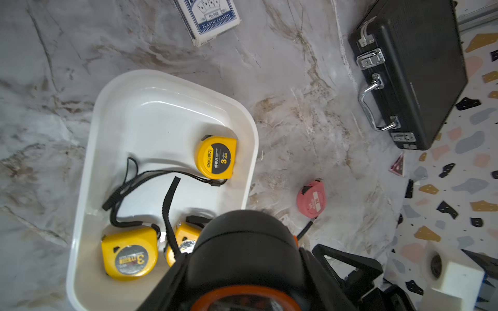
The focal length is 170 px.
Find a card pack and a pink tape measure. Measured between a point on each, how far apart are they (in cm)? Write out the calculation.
Card pack: pixel (213, 18), depth ~ 21.7 cm
Pink tape measure: pixel (311, 199), depth ~ 32.6 cm
Difference in the image plane ~ 28.3 cm
Depth difference = 32.6 - 21.7 = 10.9 cm
Straight-line distance = sqrt(difference in the image plane**2 + depth difference**2) = sqrt(28.3**2 + 10.9**2) = 30.3 cm
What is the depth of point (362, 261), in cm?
21.9
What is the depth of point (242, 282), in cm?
6.1
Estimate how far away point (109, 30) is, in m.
0.195
